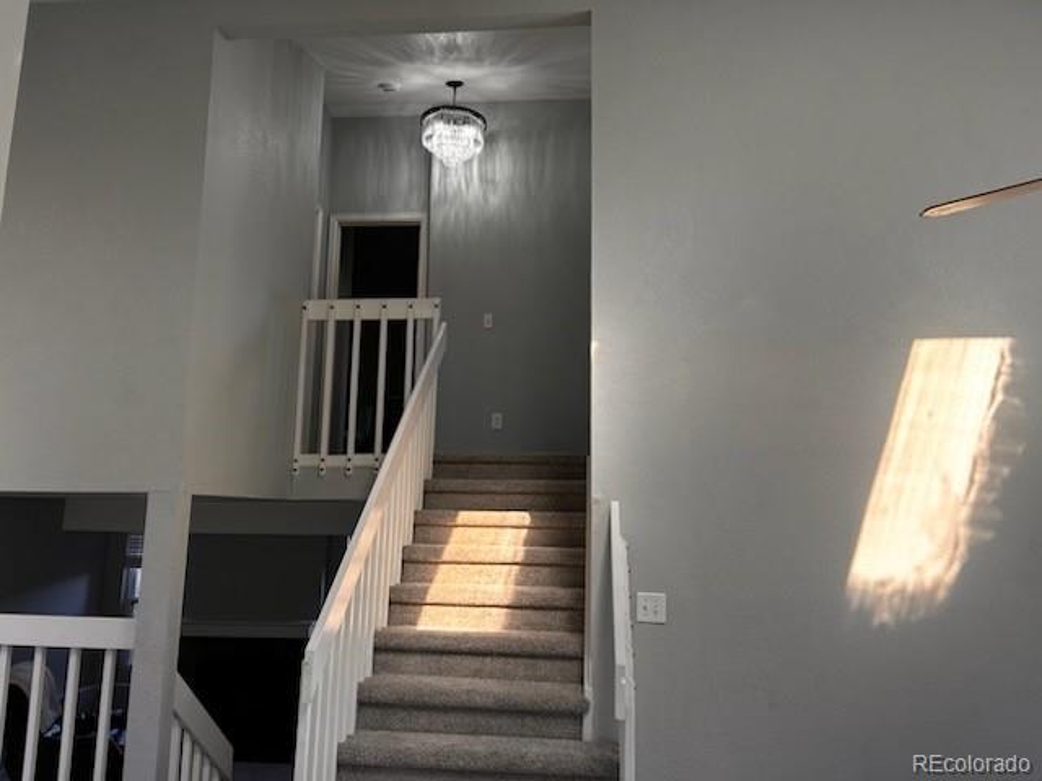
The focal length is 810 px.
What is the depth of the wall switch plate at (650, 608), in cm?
307.4
